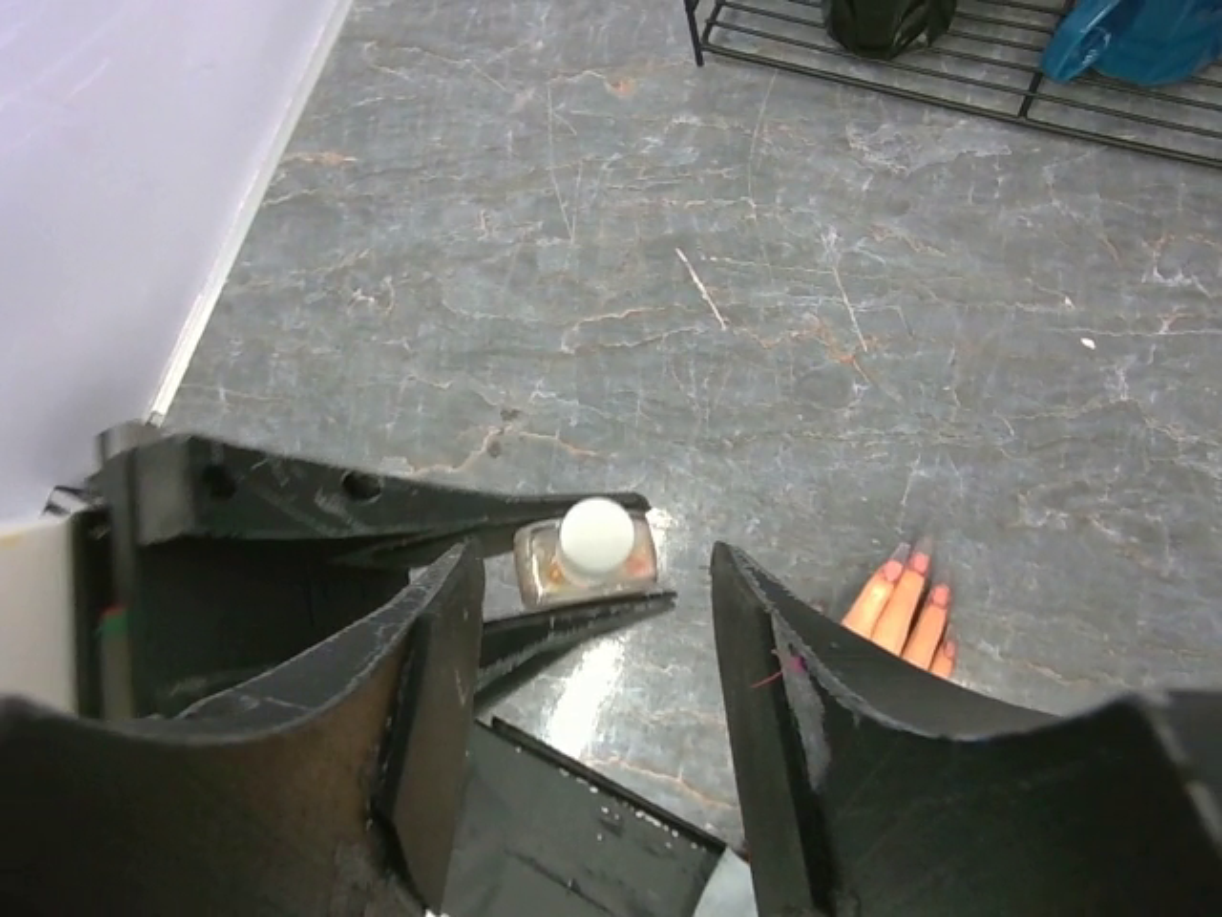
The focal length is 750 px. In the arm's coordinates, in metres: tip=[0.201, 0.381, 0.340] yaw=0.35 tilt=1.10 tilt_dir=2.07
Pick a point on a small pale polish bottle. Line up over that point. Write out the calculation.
Small pale polish bottle: pixel (587, 554)
Going straight down, the gripper lands at: (640, 574)
Gap right in the image ≈ -0.009 m
Gap up in the image ≈ 0.003 m
Image right, in the arm's axes = (cos(yaw), sin(yaw)) = (cos(0.35), sin(0.35)) = (0.939, 0.343)
Image up, in the arm's axes = (-sin(yaw), cos(yaw)) = (-0.343, 0.939)
Move = gap right · image right + gap up · image up = -0.009 · (0.939, 0.343) + 0.003 · (-0.343, 0.939) = (-0.009, 0.000) m
New position = tip + move = (0.201, 0.381) + (-0.009, 0.000) = (0.192, 0.381) m
Distance to move = √((-0.009)² + 0.000²) = 0.009 m
Already lined up (within 0.02 m)? 0.009 < 0.02, so yes
